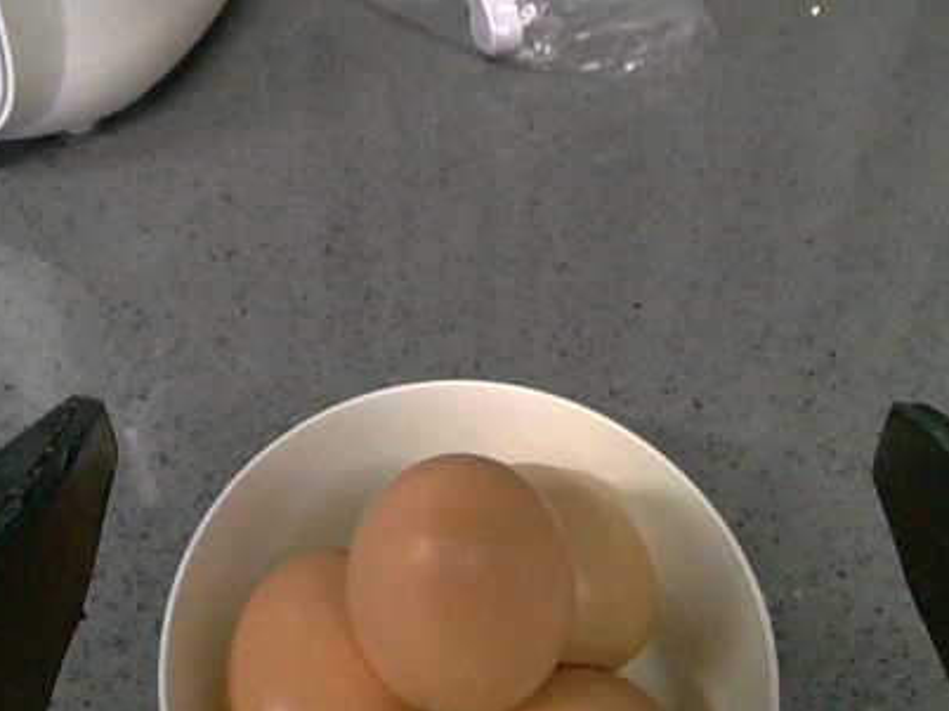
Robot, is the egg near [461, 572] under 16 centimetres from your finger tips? Yes.
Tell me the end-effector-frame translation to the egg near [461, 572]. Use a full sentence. The fingertips will meet the egg near [461, 572] after a gripper-frame move of 0.2 centimetres to the right, 6.1 centimetres down and 3.1 centimetres forward.
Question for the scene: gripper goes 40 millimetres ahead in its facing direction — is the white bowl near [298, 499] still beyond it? Yes.
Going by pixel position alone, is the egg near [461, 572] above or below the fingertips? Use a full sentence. The egg near [461, 572] appears below the fingertips in the image.
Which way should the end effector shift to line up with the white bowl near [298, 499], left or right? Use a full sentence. The side of the gripper that the white bowl near [298, 499] is on is the left.
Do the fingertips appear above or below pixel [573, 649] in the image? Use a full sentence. The fingertips appear above pixel [573, 649] in the image.
